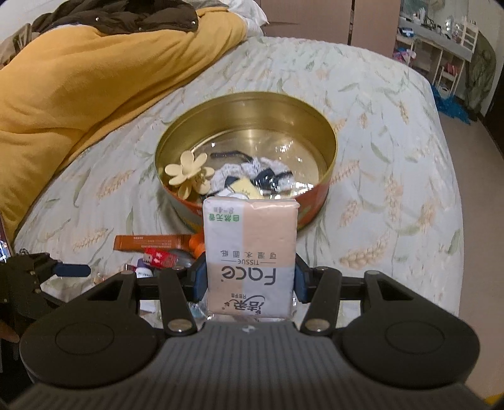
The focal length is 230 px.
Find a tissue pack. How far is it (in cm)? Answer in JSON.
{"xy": [250, 252], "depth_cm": 10.9}
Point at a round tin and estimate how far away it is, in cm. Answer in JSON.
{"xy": [328, 132], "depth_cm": 31.8}
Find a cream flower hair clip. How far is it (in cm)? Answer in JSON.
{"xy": [186, 173], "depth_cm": 33.1}
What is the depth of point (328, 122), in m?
0.310
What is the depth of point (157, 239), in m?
0.311
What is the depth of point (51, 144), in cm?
37.9
